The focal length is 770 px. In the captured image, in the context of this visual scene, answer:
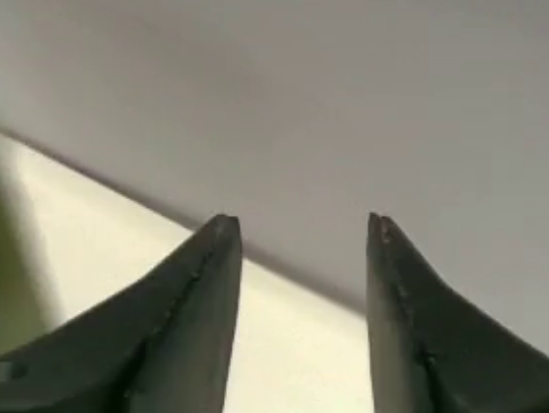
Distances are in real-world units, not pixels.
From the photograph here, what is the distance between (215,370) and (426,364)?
2.11 inches

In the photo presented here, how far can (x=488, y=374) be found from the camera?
76 mm

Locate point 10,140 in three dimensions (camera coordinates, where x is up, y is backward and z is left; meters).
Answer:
(0.065, -0.759, 0.252)

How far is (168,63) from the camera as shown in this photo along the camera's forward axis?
1.835 feet

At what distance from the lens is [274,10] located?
1.525 feet

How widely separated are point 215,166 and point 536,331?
0.274m

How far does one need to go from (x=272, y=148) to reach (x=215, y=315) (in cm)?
44.2

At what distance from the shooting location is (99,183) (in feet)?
2.347

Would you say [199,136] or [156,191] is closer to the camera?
[199,136]

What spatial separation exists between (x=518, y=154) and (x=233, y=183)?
25.4 centimetres

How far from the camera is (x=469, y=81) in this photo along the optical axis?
16.64 inches

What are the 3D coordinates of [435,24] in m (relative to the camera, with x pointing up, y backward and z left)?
(0.099, -0.407, -0.088)

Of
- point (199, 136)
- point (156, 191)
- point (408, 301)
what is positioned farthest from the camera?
point (156, 191)

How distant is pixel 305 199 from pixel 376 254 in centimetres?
46.0

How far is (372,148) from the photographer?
0.505 m

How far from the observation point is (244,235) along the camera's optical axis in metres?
0.670

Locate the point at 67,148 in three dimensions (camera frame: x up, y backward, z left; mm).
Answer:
(55, -730, 191)

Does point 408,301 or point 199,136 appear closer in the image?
point 408,301

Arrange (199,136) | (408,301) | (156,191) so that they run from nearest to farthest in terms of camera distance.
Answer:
(408,301) → (199,136) → (156,191)

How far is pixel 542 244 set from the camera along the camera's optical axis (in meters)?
0.483

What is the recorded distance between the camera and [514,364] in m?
0.080

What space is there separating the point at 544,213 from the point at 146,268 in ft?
1.093
